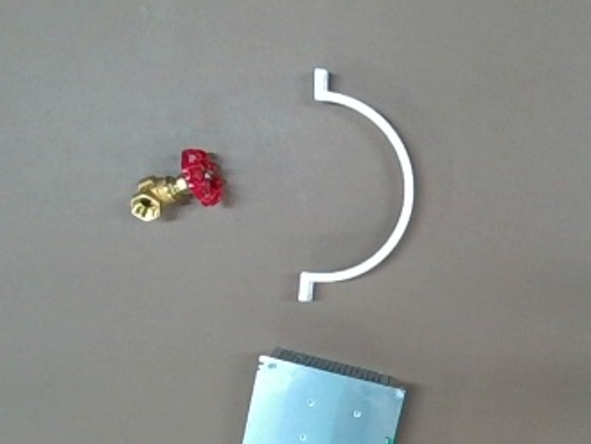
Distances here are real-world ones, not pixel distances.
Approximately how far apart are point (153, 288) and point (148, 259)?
27mm

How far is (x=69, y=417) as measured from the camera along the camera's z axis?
0.679m

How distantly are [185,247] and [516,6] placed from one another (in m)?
0.356

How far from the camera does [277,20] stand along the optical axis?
625 mm

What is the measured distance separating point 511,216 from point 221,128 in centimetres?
26.6

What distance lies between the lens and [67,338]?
0.675 metres

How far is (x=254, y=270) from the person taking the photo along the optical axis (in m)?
0.641

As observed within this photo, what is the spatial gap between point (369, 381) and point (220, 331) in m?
0.148

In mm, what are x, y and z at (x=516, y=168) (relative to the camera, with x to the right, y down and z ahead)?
(192, -47, 594)

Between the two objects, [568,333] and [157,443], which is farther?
[157,443]

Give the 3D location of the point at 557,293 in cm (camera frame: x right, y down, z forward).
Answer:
(23.2, 6.3, 59.1)

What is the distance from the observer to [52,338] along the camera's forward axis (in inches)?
26.66

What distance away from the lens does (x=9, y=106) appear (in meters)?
0.671

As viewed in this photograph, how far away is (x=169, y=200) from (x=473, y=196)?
0.264 meters

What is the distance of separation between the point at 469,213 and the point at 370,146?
0.342ft

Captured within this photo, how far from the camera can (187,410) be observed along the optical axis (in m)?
0.658

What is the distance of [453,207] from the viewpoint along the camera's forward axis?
23.83 inches

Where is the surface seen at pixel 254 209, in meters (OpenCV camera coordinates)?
(-0.035, -0.010, 0.639)

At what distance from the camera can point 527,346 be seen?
1.962ft

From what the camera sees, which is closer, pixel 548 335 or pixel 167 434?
pixel 548 335

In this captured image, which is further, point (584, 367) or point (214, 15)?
point (214, 15)
